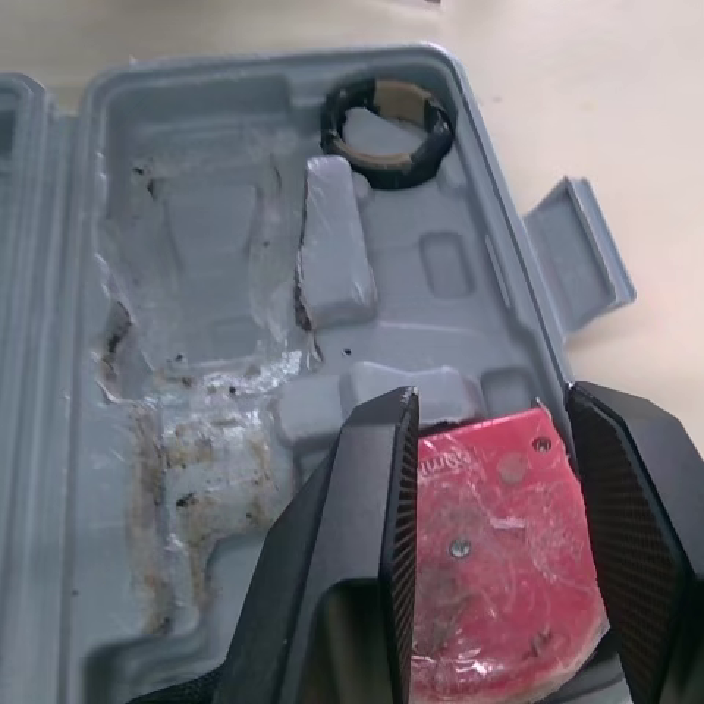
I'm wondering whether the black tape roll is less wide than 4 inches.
yes
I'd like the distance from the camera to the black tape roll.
about 7.8 inches
